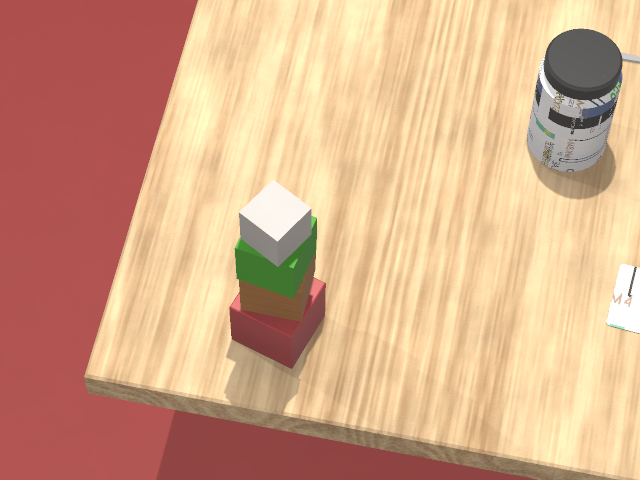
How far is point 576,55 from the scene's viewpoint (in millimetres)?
1332

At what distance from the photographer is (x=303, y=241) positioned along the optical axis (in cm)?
122.1

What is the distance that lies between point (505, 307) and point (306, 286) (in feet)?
0.546

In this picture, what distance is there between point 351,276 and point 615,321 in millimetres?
196

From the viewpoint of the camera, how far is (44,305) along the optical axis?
2.169 metres

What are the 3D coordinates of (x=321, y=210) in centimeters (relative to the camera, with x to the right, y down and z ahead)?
(0.1, -2.2, 139.4)

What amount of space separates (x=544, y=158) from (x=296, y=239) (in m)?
0.275

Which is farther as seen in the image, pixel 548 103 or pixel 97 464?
pixel 97 464

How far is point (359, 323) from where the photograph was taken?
134.5 centimetres

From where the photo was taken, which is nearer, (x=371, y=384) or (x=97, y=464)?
(x=371, y=384)

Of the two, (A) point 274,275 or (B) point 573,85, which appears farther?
(B) point 573,85

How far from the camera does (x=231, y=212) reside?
1.392m

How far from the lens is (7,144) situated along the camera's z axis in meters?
2.283

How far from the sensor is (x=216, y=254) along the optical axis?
137.3cm

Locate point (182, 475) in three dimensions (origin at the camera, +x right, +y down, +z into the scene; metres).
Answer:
(-0.154, 0.263, 2.061)

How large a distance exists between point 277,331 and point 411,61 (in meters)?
0.291

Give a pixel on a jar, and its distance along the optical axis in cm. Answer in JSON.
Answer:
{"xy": [575, 100], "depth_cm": 133.1}

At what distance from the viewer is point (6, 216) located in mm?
2231
